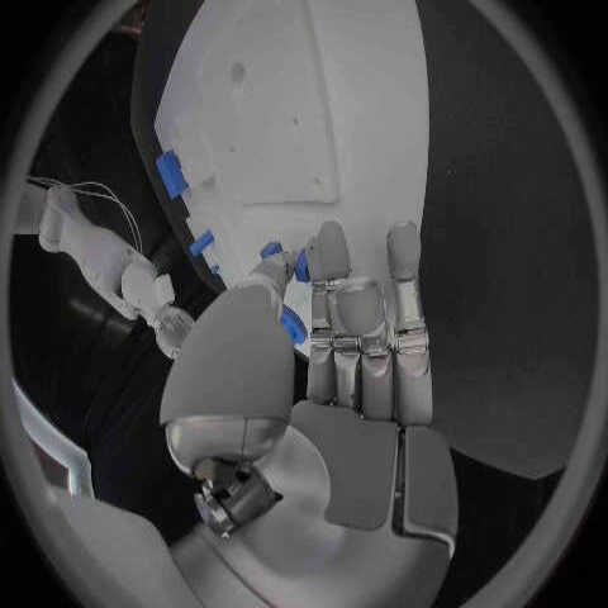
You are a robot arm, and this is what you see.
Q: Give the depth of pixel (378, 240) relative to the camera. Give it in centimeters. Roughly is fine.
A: about 11 cm
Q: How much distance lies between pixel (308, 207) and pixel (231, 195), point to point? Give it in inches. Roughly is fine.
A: about 4 in
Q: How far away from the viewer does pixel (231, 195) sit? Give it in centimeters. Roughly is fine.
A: about 16 cm
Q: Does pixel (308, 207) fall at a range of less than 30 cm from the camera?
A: yes
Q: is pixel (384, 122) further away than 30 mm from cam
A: yes
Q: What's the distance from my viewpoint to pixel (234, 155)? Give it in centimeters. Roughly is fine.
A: about 12 cm
